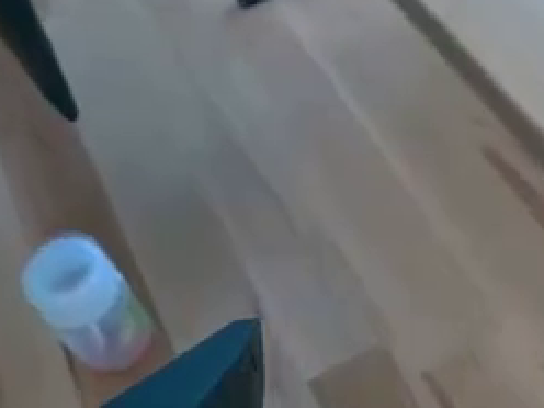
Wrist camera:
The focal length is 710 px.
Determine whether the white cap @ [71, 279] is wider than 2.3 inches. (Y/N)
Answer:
N
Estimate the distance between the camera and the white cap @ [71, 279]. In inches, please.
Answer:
10.4 inches
